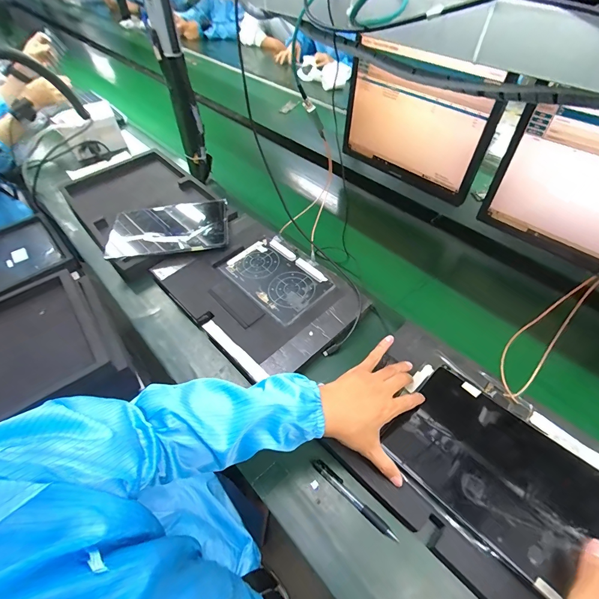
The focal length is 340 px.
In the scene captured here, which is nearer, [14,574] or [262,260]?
[14,574]

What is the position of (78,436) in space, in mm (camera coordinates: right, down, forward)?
(-195, 120, 298)

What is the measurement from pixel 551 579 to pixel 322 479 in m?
0.27

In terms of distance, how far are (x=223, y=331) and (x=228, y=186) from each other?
46.2cm

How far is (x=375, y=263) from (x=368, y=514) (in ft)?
1.67

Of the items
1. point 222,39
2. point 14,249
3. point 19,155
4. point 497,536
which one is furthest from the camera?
point 222,39

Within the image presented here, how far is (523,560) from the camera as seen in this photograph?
37.5 cm

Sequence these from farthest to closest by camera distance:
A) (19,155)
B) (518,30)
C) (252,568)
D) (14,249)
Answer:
(14,249) → (19,155) → (252,568) → (518,30)

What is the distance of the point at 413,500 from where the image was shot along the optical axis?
43.0cm

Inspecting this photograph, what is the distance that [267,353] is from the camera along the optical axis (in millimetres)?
560

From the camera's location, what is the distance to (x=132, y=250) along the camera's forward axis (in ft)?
2.14

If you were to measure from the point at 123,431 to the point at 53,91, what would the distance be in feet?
2.18

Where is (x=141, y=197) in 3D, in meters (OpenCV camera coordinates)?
(-0.355, -0.230, 0.759)

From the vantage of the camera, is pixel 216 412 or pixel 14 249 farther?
pixel 14 249

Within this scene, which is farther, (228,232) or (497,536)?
(228,232)

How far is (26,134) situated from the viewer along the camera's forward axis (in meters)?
0.67

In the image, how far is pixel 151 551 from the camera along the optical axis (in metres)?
0.32

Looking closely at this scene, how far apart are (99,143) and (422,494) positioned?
897 mm

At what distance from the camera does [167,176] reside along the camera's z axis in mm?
796

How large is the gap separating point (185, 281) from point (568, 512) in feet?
2.13

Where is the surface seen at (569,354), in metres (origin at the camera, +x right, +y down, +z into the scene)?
(0.639, 0.130, 0.800)

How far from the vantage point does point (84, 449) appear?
290 mm

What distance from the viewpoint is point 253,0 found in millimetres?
464
